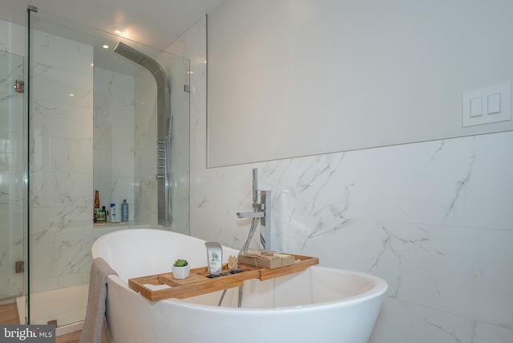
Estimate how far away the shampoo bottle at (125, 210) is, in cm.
255.5
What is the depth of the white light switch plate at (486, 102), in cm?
102.1
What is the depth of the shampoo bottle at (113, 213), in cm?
253.5
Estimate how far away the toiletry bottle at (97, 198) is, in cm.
239.6
